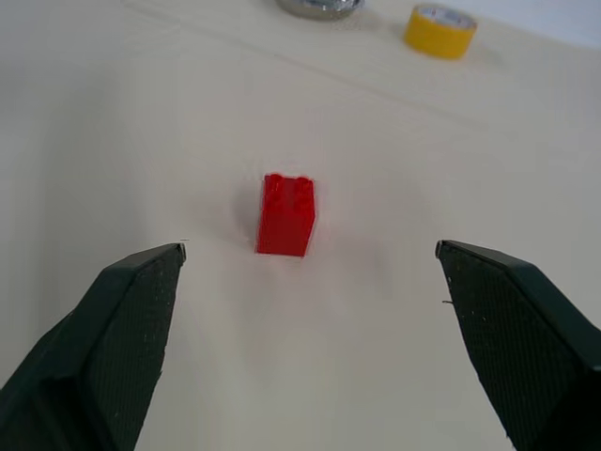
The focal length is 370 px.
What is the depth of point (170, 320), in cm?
9.3
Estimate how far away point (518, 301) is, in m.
0.069
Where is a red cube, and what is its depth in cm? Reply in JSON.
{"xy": [287, 215], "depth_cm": 19.9}
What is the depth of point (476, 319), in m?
0.084
